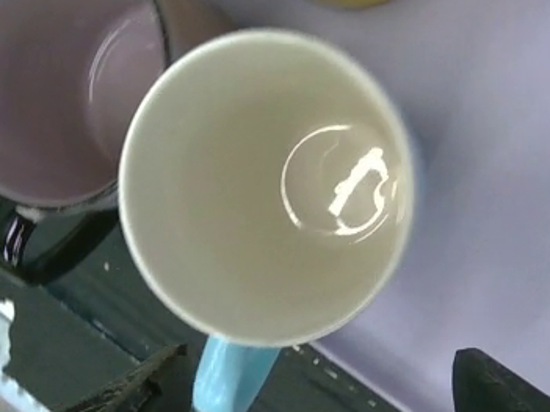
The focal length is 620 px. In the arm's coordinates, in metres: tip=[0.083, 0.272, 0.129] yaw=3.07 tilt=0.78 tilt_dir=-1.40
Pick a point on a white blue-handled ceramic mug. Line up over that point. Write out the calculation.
White blue-handled ceramic mug: at (262, 184)
Where the gripper would land: (389, 289)
Offset right in the image ≈ -0.048 m
Offset up in the image ≈ 0.045 m
Image right, in the arm's axes = (cos(yaw), sin(yaw)) = (cos(3.07), sin(3.07)) = (-0.997, 0.072)
Image up, in the arm's axes = (-sin(yaw), cos(yaw)) = (-0.072, -0.997)
Move = offset right × image right + offset up × image up = -0.048 × (-0.997, 0.072) + 0.045 × (-0.072, -0.997) = (0.045, -0.048) m
Target = tip + move = (0.083, 0.272) + (0.045, -0.048) = (0.128, 0.224) m
Length of the move = √(0.045² + (-0.048)²) = 0.066 m
Lined up before moving (within 0.02 m)? 0.066 ≥ 0.02, so no
